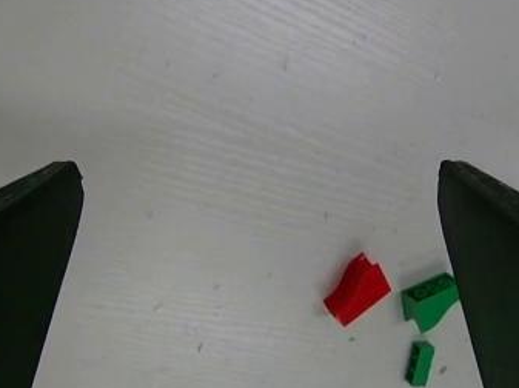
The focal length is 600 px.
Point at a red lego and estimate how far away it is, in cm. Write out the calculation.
Position in the image: (364, 285)
Edge pixels: (330, 310), (380, 268)
Size in pixels = √((380 − 330)² + (310 − 268)²) = 65 px
Real size ≈ 3.3 cm
Depth = focal length × real size / size in pixels = 600 × 3.3 / 65 = 30.5 cm
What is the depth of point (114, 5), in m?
0.252
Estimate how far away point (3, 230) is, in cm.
11.0
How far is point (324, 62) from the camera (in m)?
0.294
